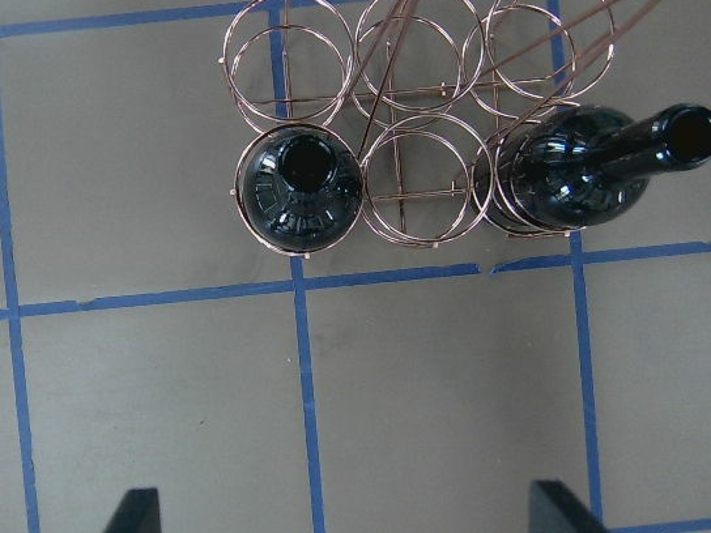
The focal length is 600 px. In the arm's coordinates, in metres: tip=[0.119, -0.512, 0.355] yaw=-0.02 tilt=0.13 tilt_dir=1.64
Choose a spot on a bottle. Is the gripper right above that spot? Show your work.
Bottle: pixel (584, 163)
Going straight down, the gripper lands at: (317, 358)
Offset right in the picture ≈ 0.147 m
Offset up in the picture ≈ 0.124 m
Picture right, in the arm's axes = (cos(yaw), sin(yaw)) = (cos(-0.02), sin(-0.02)) = (1.000, -0.020)
Picture up, in the arm's axes = (-sin(yaw), cos(yaw)) = (0.020, 1.000)
Move = offset right × picture right + offset up × picture up = 0.147 × (1.000, -0.020) + 0.124 × (0.020, 1.000) = (0.149, 0.121) m
New position = tip + move = (0.119, -0.512) + (0.149, 0.121) = (0.268, -0.391) m
Distance to move = √(0.149² + 0.121²) = 0.192 m
Lined up (within 0.02 m)? 0.192 ≥ 0.02, so no
